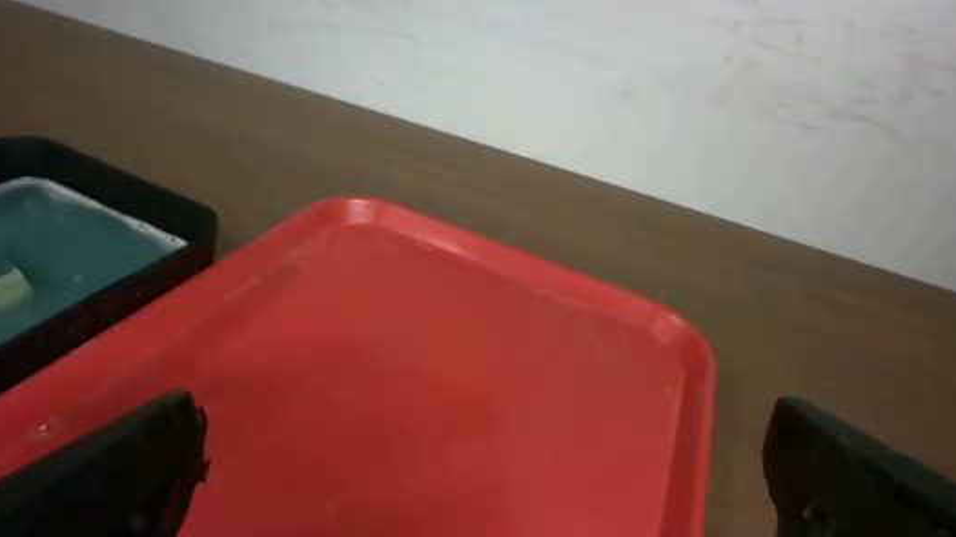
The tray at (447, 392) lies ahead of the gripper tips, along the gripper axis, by 0.186 metres.
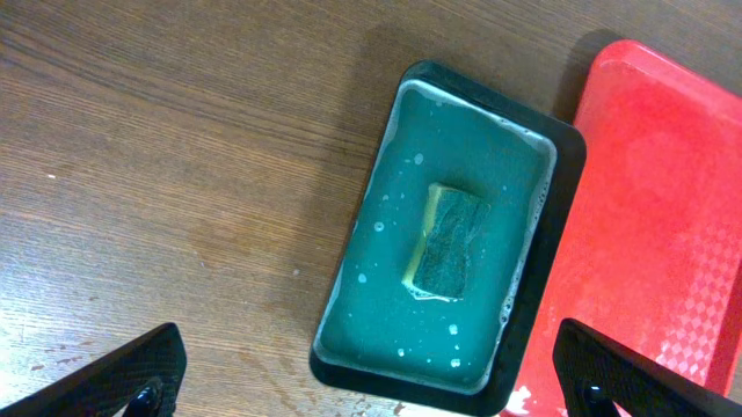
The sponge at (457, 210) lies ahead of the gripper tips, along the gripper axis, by 0.223 metres.
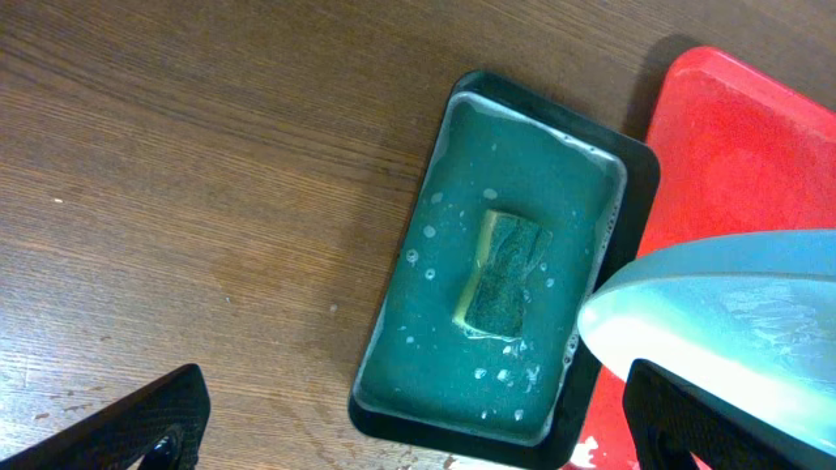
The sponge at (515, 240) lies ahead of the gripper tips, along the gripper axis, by 0.227 metres.
